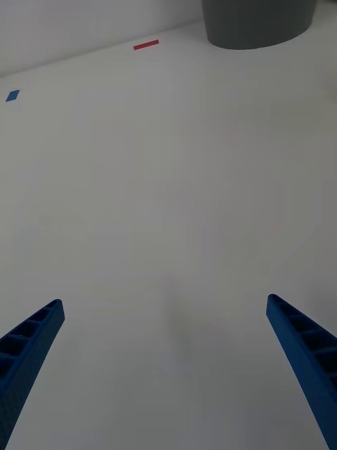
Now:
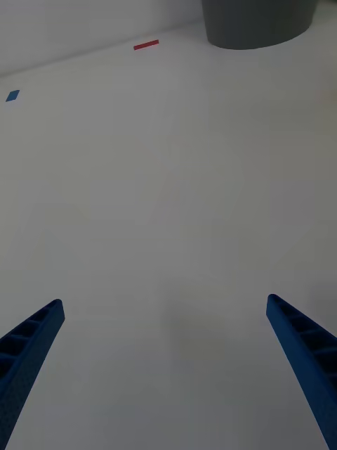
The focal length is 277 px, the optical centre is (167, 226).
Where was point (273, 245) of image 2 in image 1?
[272, 245]
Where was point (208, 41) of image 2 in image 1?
[208, 40]
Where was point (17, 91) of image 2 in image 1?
[17, 91]
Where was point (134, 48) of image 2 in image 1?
[134, 47]
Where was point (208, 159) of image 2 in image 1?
[208, 160]
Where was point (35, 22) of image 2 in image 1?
[35, 21]
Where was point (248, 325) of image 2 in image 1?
[247, 325]
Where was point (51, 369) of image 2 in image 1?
[52, 369]
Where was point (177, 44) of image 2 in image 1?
[177, 44]
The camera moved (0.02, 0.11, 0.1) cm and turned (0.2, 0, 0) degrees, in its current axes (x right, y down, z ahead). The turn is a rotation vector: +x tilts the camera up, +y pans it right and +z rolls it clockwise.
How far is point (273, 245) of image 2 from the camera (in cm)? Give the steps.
Match in image 1: (272, 245)
Lens distortion: small
With the camera's turn undone = (272, 245) rotated by (-0.2, 0, 0) degrees = (272, 246)
Shift in x = 272 - 273 = -1 px, too small to triangulate
Depth by eye ~ 19.7 cm
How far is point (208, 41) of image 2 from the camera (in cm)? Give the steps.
Match in image 1: (208, 40)
Lens distortion: small
With the camera's turn undone = (208, 40) rotated by (-0.2, 0, 0) degrees = (208, 41)
Shift in x = 208 - 208 = 0 px, too small to triangulate
Depth by eye ~ 43.3 cm
